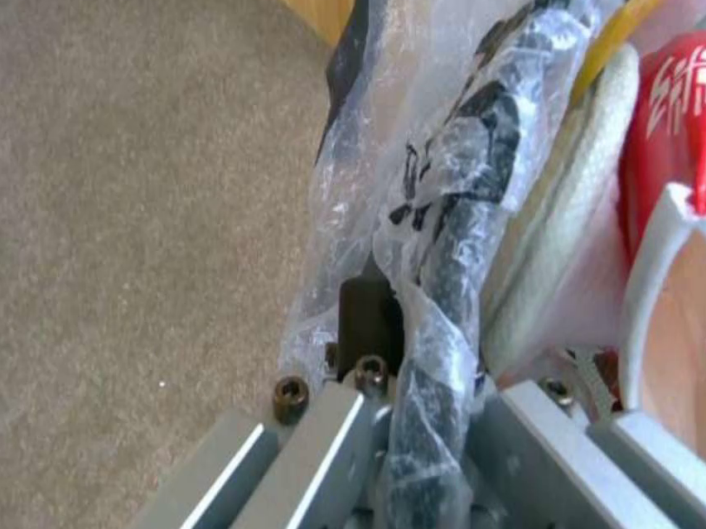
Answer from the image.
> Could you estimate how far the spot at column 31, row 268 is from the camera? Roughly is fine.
0.40 m
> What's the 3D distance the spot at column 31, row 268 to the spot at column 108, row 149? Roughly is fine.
0.12 m
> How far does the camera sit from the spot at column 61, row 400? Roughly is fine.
0.36 m
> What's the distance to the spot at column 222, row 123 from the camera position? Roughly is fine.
0.46 m
